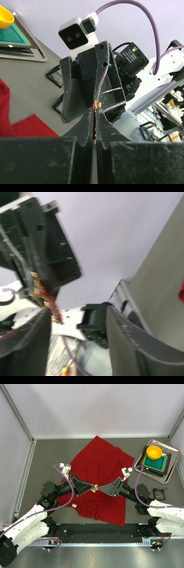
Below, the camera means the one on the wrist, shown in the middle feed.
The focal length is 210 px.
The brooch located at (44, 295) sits 30 millimeters from the gripper's fingertips.
